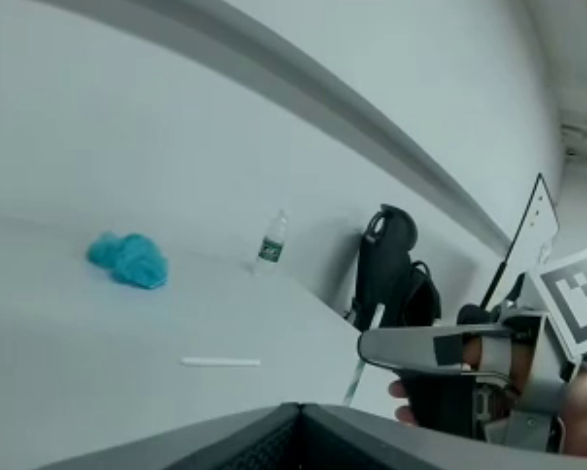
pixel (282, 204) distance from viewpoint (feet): 4.0
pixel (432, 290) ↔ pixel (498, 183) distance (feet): 4.7
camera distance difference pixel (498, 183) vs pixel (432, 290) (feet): 2.7
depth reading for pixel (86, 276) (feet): 1.7
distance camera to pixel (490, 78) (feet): 5.3
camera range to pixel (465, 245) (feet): 7.4
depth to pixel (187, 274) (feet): 2.4
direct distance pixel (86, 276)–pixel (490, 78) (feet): 7.5
